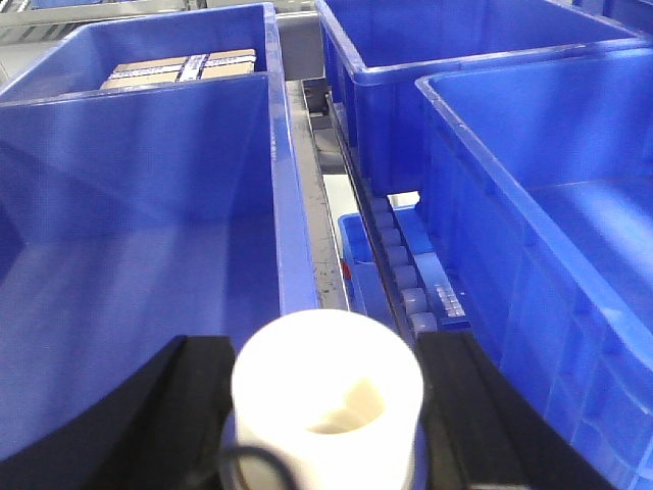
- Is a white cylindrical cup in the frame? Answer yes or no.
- Yes
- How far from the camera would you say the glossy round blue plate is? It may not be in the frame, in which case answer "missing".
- missing
